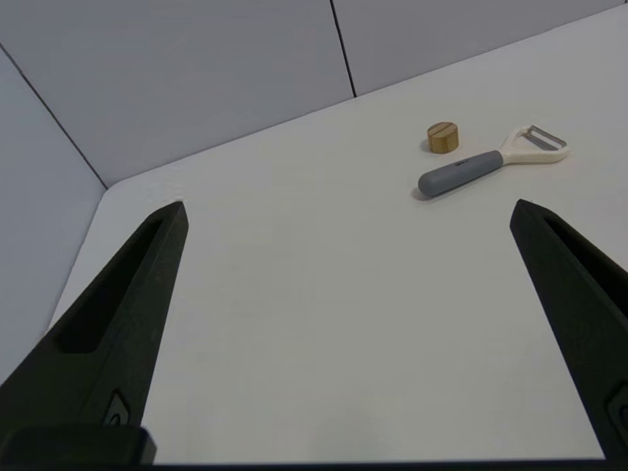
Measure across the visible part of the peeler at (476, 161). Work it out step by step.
True size ≈ 15.0 cm
Opposite edges: (419, 178), (560, 138)
Size in the image = √((560 − 419)² + (178 − 138)²) = 147 px
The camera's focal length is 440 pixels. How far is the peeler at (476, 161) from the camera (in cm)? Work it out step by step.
Depth = focal length × true size ÷ size in the image = 440 × 15.0 ÷ 147 = 44.9 cm
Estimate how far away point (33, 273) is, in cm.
45.5
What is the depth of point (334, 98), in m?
0.64
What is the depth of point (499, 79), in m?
0.56
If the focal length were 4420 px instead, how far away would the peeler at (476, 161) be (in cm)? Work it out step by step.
Depth = focal length × true size ÷ size in the image = 4420 × 15.0 ÷ 147 = 451.0 cm
